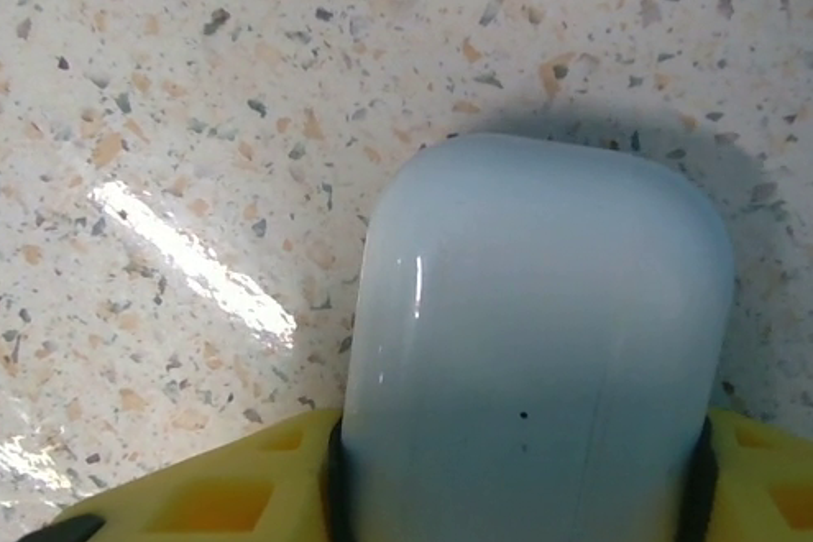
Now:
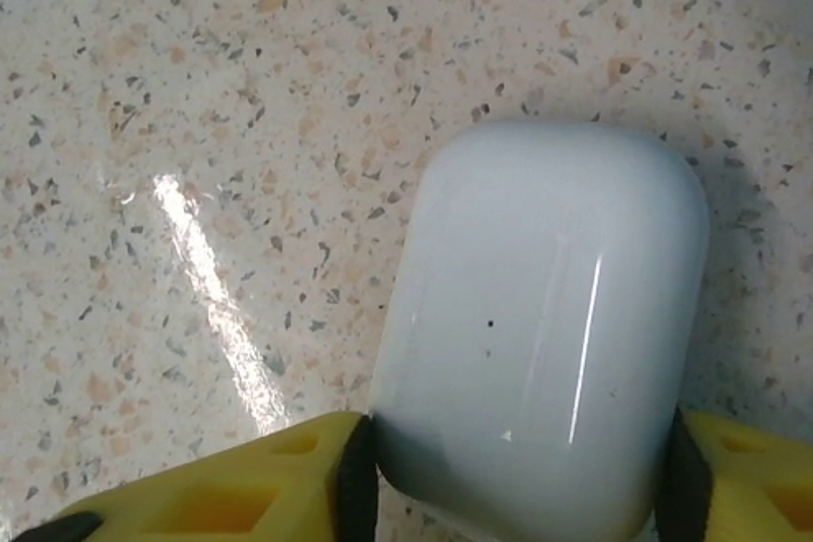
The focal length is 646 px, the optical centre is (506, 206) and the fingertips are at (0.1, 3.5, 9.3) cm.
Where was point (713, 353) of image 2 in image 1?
[770, 355]
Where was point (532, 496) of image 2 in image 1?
out of view
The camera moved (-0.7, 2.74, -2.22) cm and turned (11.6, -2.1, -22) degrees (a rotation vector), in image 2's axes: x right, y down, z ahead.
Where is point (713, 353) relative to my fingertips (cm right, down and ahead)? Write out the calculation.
Match in image 1: (770, 355)
Lens distortion: small
With the camera's turn undone = (770, 355) rotated by (-11.6, 2.1, 22) degrees = (712, 608)
Shift in y = 608 - 353 = 255 px
Pixels from centre = 608 - 206 = 402 px
Depth = (focal length · move down - pixels from centre · move ahead) / shift = (646 · 2.74 - 402 · (-2.22)) / 255 = (1770.04 - (-892.44)) / 255 = 2662.48 / 255 = 10.4 cm
Right of the camera = (x - centre x) · depth / focal length = (713 - 506) · 10.4 / 646 = 3.3 cm
Down from the camera = (y - centre y) · depth / focal length = (353 - 206) · 10.4 / 646 = 2.4 cm
From the fingertips = (right, down, depth) - fingertips = (3.3, 2.4, 10.4) - (0.1, 3.5, 9.3) = (3.2, -1.1, 1.1) cm
Between the fingers? maybe
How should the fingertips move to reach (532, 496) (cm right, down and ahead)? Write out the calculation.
Match in image 1: out of view, so can't triangulate
Estimated depth ≈ 8.2 cm
Right of the camera = (x - centre x) · depth / focal length = (532 - 506) · 8.2 / 646 = 0.3 cm
Down from the camera = (y - centre y) · depth / focal length = (496 - 206) · 8.2 / 646 = 3.7 cm
From the fingertips = (right, down, depth) - fingertips = (0.3, 3.7, 8.2) - (0.1, 3.5, 9.3) = (0.2, 0.2, -1.1) cm
Between the fingers? yes
